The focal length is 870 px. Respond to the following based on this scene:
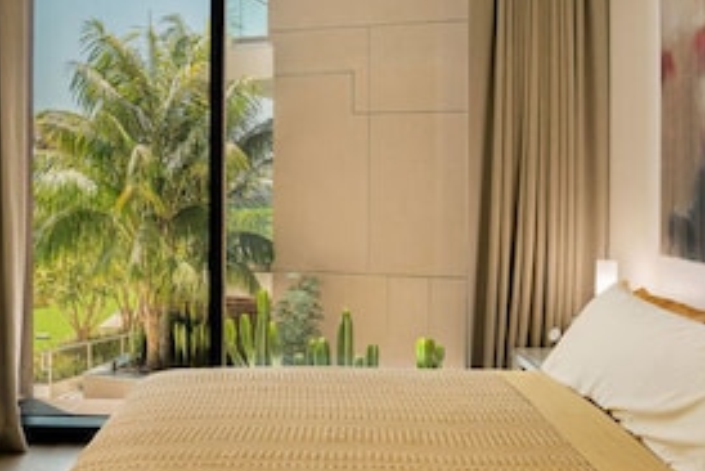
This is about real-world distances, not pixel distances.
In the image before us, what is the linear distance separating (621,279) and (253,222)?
185 centimetres

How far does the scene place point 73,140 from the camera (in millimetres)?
4561

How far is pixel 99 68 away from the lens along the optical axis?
4.55 m

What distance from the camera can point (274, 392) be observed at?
2.73m

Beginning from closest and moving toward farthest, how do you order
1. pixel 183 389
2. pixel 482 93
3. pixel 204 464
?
pixel 204 464 → pixel 183 389 → pixel 482 93

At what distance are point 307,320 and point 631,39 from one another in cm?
213

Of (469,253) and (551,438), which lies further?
(469,253)

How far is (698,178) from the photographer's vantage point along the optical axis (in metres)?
3.28

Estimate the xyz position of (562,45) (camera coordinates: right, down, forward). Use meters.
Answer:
(0.98, -0.91, 4.19)

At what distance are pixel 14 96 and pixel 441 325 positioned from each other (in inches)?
95.4

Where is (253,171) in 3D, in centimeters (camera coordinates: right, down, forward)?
(-54, -35, 465)

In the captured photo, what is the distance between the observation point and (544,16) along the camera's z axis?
4186mm

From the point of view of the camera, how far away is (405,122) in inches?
181

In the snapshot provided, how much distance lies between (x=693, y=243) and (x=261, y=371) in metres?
1.65

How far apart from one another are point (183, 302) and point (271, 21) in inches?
60.9

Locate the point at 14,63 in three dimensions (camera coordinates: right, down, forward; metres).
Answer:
(-1.61, -0.82, 4.00)

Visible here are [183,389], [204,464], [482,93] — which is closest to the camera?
[204,464]

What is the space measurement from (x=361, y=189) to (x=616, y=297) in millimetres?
1805

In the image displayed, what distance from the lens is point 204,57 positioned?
453 centimetres

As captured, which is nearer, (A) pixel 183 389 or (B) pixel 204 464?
(B) pixel 204 464

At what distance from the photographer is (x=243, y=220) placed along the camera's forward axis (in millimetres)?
4613

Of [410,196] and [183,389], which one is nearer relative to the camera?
[183,389]

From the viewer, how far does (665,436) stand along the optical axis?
2266 millimetres
